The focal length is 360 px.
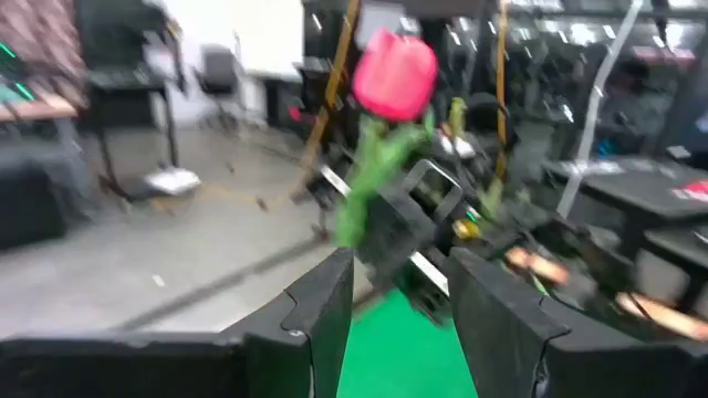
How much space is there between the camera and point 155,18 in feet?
7.843

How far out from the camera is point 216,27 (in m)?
4.585

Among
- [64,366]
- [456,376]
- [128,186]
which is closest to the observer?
[64,366]

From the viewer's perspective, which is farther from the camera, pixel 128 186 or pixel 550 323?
pixel 128 186

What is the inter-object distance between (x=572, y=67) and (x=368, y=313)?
3.325m

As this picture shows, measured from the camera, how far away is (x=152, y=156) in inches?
143.87

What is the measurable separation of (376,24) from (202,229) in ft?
7.879

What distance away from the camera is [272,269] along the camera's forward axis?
225.7 centimetres

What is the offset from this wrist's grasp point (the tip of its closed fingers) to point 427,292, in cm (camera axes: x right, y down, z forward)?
(4.5, 5.2, 17.2)

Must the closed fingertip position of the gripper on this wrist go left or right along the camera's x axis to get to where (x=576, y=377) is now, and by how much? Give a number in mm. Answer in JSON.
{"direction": "right", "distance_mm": 23}

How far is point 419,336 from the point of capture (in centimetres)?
65.5

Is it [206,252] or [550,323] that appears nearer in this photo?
[550,323]

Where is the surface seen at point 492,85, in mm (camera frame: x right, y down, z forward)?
(1280, -1102, 3371)

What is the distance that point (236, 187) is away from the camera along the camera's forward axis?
3.357 m

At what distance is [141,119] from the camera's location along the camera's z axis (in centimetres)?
411.2

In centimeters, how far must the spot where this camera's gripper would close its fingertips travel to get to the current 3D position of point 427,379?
54.0

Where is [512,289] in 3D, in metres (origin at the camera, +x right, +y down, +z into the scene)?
(0.034, 0.019, 0.078)

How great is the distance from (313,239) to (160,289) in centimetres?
102.6

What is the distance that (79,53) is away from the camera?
8.010ft

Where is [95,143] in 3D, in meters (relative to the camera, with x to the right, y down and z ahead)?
(-2.149, -0.486, 2.915)

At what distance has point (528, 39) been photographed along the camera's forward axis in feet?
10.319

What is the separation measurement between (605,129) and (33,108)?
392.8 centimetres

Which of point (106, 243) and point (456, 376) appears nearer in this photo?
point (456, 376)

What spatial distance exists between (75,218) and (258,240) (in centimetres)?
137.4

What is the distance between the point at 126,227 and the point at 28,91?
1055 millimetres

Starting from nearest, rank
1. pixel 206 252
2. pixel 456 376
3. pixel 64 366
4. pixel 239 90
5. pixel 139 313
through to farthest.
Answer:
pixel 64 366 → pixel 456 376 → pixel 139 313 → pixel 206 252 → pixel 239 90

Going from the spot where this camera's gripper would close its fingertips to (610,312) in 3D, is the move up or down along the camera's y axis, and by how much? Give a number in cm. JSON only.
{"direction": "down", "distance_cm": 20.8}
